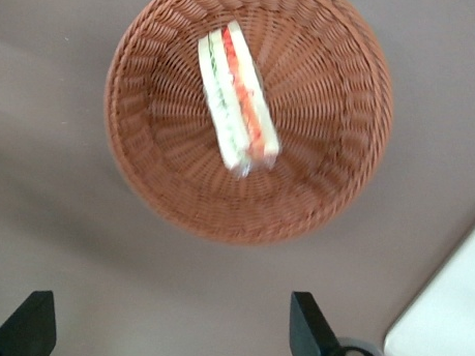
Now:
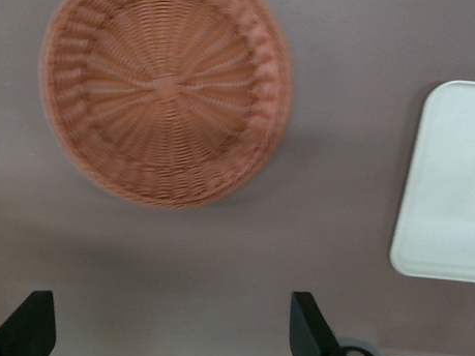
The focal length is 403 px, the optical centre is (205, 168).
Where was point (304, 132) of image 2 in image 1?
[358, 204]
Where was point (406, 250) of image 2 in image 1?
[401, 340]
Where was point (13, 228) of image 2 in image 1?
[17, 189]
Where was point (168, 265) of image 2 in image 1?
[167, 278]
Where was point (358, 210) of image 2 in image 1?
[374, 291]
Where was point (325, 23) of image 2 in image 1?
[428, 108]
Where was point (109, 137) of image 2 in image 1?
[159, 139]
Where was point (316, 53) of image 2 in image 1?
[405, 134]
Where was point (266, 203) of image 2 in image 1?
[290, 255]
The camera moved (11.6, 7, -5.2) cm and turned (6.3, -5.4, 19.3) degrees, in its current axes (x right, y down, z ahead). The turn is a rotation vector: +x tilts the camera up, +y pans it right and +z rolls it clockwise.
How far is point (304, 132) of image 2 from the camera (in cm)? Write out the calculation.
In image 1: (358, 204)
Lens distortion: small
With the camera's turn undone = (358, 204) rotated by (-6.3, 5.4, -19.3) degrees = (415, 189)
Disparity in x = 415 - 304 = 111 px
Pixels from centre = 415 - 205 = 210 px
Depth = (focal length * move right - pixels from centre * move ahead) / disparity = (403 * 11.6 - 210 * (-5.2)) / 111 = (4674.8 - (-1092)) / 111 = 5766.8 / 111 = 52.0 cm
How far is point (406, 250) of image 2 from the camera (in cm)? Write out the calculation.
In image 1: (401, 340)
Lens distortion: small
With the camera's turn undone = (401, 340) rotated by (-6.3, 5.4, -19.3) degrees = (521, 315)
Disparity in x = 521 - 406 = 115 px
Pixels from centre = 521 - 205 = 316 px
Depth = (focal length * move right - pixels from centre * move ahead) / disparity = (403 * 11.6 - 316 * (-5.2)) / 115 = (4674.8 - (-1643.2)) / 115 = 6318 / 115 = 54.9 cm
